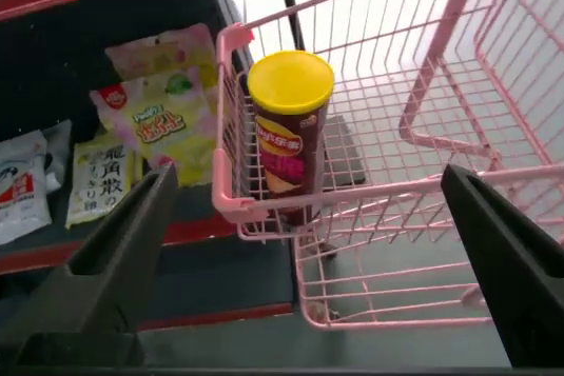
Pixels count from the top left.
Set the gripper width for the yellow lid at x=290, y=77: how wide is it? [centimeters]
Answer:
6.6cm
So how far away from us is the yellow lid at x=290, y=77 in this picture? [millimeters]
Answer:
271mm
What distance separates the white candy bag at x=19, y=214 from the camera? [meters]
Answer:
0.646m
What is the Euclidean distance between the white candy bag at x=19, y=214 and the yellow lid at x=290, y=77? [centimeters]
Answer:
63.8cm
